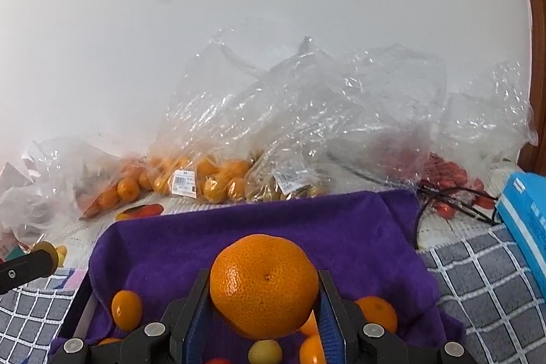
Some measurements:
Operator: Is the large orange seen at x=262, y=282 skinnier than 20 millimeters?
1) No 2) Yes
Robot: 1
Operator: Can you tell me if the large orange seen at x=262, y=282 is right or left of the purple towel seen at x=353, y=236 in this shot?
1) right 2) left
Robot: 2
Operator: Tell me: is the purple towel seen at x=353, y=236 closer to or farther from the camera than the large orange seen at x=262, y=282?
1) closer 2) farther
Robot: 2
